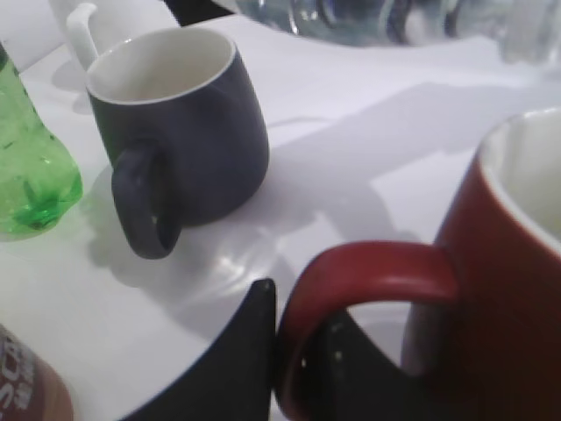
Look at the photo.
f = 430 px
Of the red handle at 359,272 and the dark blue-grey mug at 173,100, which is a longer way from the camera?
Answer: dark blue-grey mug
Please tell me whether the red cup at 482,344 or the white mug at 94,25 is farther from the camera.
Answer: white mug
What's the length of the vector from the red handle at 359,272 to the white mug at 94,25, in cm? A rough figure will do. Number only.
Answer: 30
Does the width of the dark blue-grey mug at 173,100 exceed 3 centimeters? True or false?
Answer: True.
